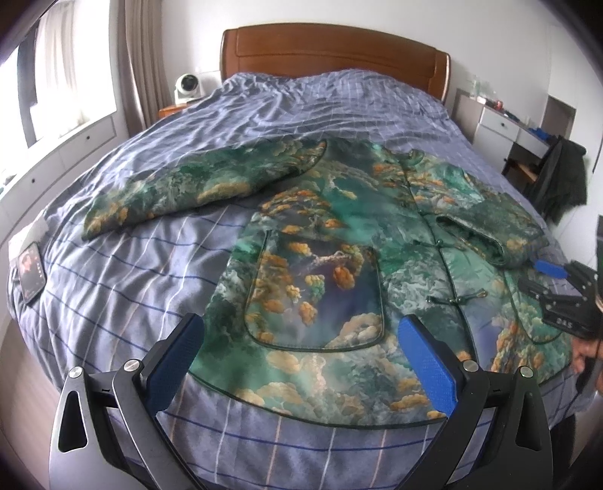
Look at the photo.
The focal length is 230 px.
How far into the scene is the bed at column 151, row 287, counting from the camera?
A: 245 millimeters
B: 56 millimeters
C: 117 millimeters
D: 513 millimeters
A
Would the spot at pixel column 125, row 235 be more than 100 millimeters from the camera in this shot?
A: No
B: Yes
B
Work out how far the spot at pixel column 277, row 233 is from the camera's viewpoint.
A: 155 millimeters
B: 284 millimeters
B
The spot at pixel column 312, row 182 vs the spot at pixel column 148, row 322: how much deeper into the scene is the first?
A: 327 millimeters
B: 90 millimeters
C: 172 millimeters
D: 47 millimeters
C
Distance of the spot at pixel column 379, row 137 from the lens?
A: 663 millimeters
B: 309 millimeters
A
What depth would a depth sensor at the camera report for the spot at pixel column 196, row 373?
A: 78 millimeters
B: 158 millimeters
B
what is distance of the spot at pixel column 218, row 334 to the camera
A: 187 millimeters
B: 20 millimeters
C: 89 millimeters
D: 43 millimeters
A
